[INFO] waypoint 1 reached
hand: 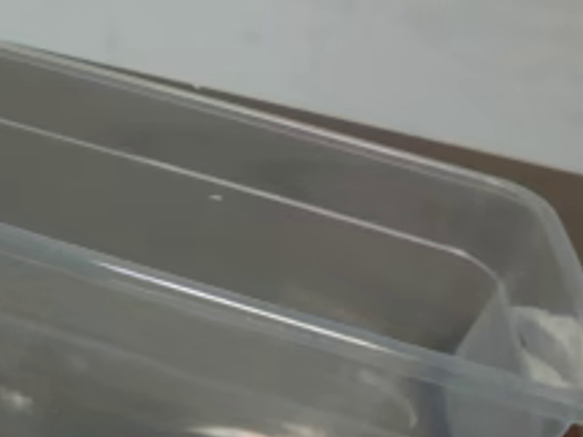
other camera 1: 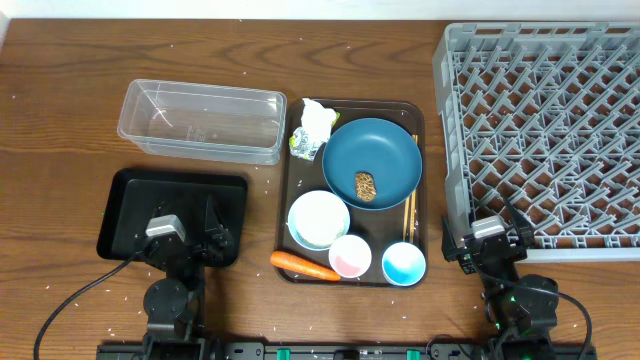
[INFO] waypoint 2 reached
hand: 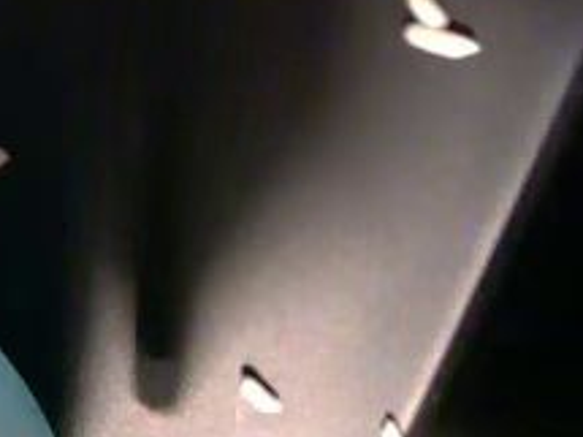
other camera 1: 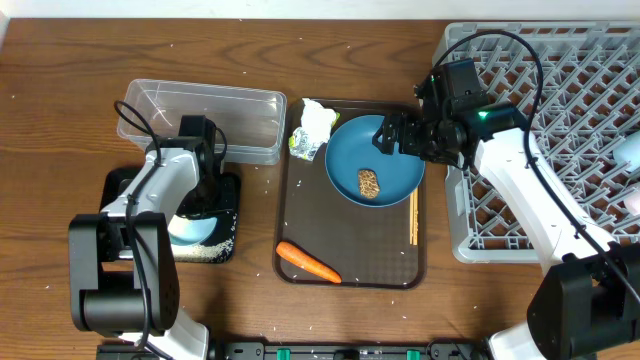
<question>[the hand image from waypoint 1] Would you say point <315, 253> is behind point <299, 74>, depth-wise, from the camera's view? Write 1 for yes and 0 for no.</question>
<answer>0</answer>
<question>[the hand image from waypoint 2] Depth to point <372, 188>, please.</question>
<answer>Point <372, 188> sits about 9.3cm away.</answer>
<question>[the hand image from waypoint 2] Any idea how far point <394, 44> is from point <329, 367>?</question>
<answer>I'd say 3.8cm.</answer>
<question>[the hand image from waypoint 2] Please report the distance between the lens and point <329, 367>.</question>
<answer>Its depth is about 10.4cm.</answer>
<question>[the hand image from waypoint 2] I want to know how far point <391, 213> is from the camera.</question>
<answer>Roughly 9.5cm from the viewpoint.</answer>
